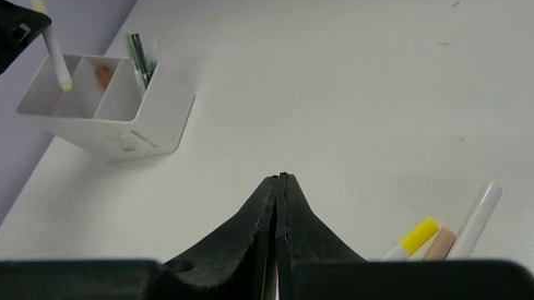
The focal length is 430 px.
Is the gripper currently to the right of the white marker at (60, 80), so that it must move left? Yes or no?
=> yes
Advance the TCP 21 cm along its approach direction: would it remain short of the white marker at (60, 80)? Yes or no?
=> yes
